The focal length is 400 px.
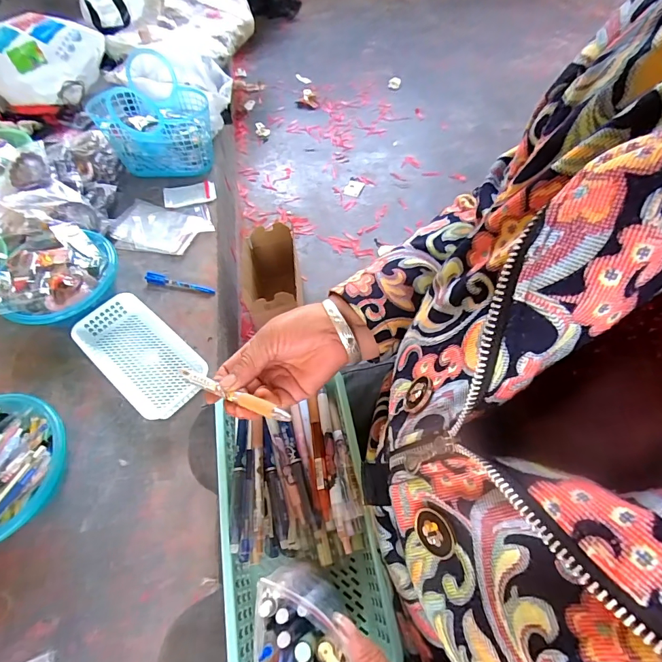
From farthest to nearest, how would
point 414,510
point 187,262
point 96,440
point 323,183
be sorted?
point 323,183
point 187,262
point 96,440
point 414,510

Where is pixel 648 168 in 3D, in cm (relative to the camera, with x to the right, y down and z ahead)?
(9.8, -5.0, 12.2)

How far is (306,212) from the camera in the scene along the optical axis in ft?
4.033

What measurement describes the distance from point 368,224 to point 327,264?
0.188m

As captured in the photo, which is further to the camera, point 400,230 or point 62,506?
point 400,230

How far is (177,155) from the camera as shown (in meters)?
0.982

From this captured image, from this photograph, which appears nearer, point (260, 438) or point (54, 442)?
point (260, 438)

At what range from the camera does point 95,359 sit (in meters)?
0.735

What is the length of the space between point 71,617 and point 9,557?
138 millimetres

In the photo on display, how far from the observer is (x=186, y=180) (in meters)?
1.025

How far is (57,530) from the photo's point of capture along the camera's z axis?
0.606 m

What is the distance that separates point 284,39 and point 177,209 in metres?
1.469

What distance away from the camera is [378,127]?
1.438 m

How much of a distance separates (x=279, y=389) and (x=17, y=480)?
50.4 cm

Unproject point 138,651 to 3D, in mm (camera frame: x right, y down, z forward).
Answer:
(-255, 426, 527)

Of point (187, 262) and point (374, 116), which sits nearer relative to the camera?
point (187, 262)

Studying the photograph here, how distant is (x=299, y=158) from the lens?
1.380 meters

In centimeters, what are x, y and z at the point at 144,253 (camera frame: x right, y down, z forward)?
(-42.5, -17.7, 90.4)

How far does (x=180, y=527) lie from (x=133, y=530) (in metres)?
0.070

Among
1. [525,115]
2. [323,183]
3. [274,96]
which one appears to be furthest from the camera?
[274,96]

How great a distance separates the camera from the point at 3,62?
1.247m

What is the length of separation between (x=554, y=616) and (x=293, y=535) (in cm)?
23.6

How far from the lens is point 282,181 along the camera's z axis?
1.304m
